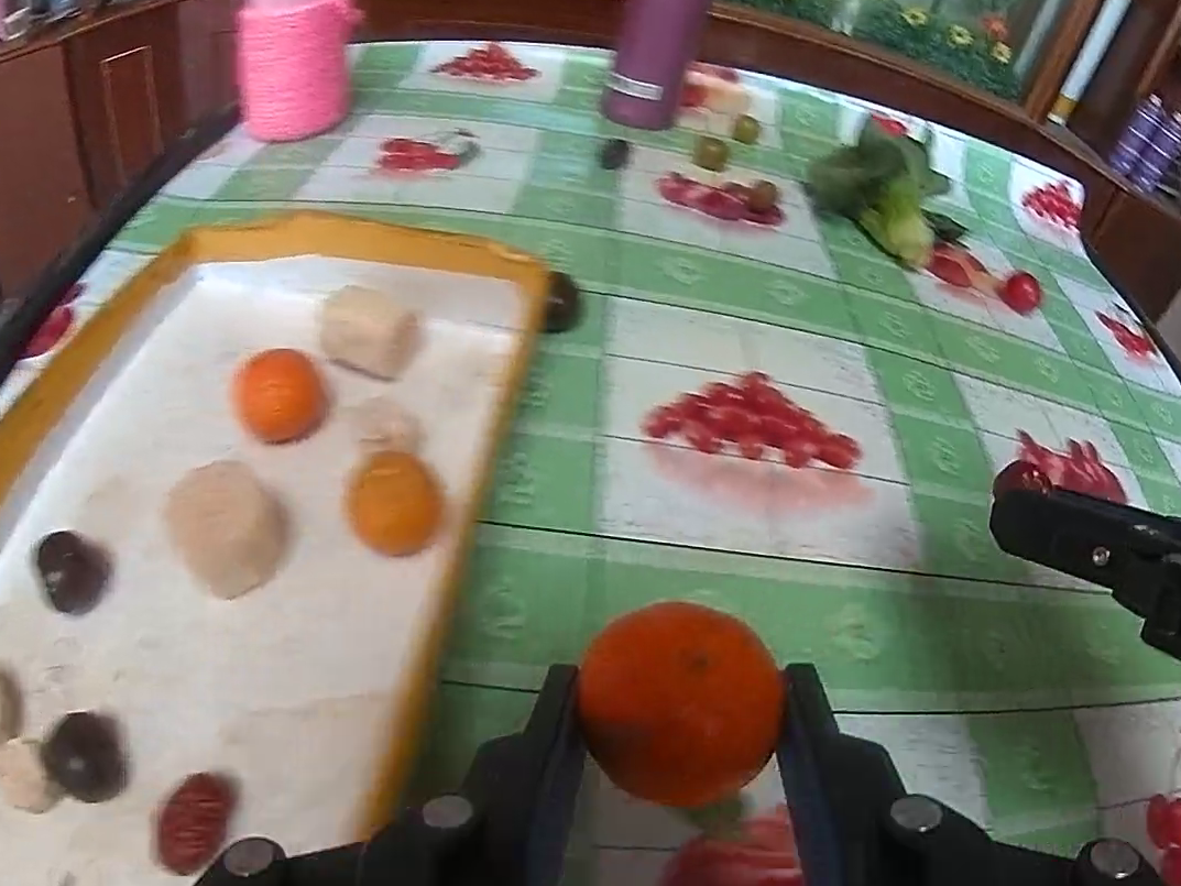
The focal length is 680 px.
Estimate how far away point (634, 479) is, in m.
0.252
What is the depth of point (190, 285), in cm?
24.8
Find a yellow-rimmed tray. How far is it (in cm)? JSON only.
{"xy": [299, 686], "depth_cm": 17.1}
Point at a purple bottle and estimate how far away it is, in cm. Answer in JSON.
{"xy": [654, 65], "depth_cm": 42.1}
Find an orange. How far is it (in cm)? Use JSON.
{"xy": [678, 686], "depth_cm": 10.1}
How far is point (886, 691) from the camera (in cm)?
22.3
